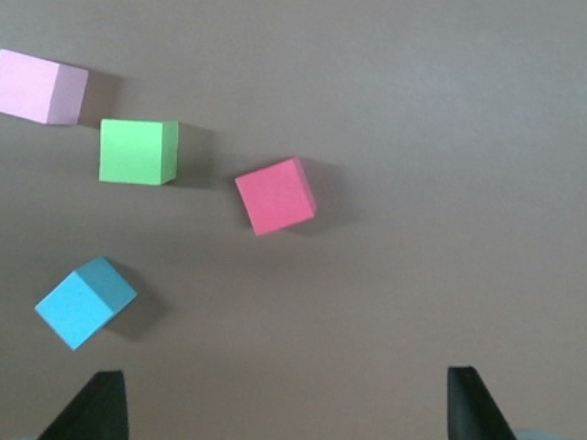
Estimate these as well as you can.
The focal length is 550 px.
How wide does the hand have to open to take the pink block at 279,198?
[A] 0.035 metres
[B] 0.020 metres
[C] 0.063 metres
Answer:
[C]
Work out how far the cube at 40,89 is from the camera's viewpoint.
[A] 0.519 metres
[B] 0.360 metres
Answer:
[A]
